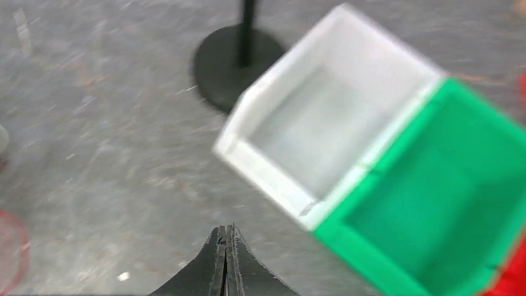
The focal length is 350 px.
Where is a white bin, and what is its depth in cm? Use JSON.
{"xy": [327, 108], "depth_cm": 38.2}
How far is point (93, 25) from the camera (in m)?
0.408
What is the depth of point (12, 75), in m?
0.382
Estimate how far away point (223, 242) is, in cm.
12.3
